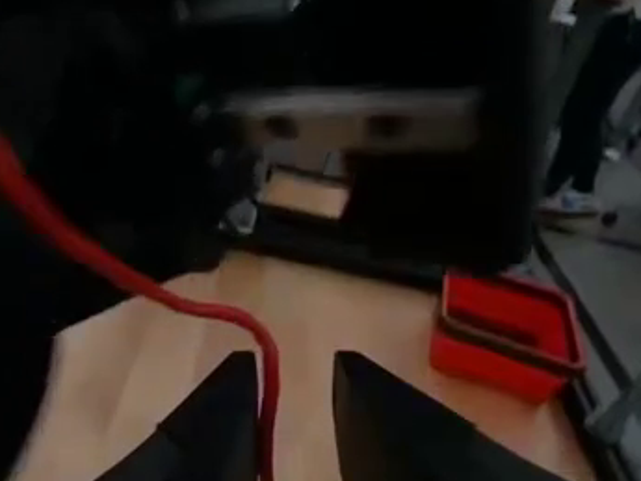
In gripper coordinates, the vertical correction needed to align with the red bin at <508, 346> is 0.156 meters down.
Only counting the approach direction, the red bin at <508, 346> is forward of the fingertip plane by 0.311 meters.
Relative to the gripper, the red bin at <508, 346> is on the right.
